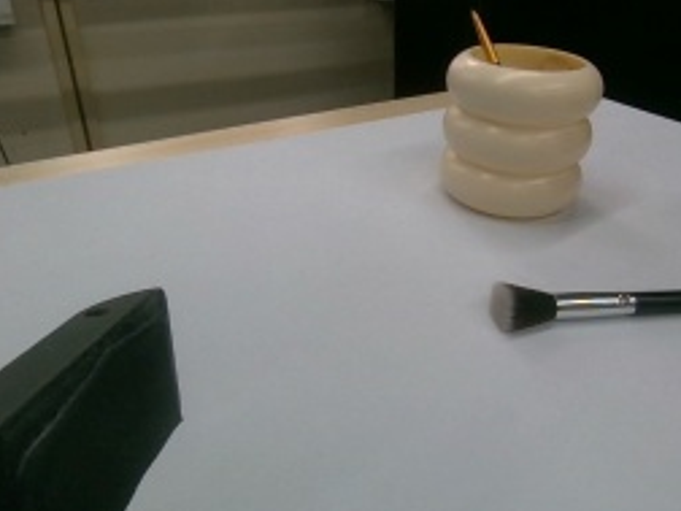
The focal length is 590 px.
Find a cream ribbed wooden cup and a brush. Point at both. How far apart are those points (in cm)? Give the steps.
Cream ribbed wooden cup: pixel (514, 123), depth ≈ 36.4 cm
Brush: pixel (522, 306), depth ≈ 28.8 cm
Difference in the image plane ≈ 11.0 cm
Depth difference = 36.4 - 28.8 = 7.6 cm
Total distance = sqrt(difference in the image plane^2 + depth difference^2) = sqrt(11.0^2 + 7.6^2) = 13.4 cm
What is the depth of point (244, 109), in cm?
164.8
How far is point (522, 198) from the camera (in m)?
0.385
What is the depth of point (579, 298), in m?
0.301
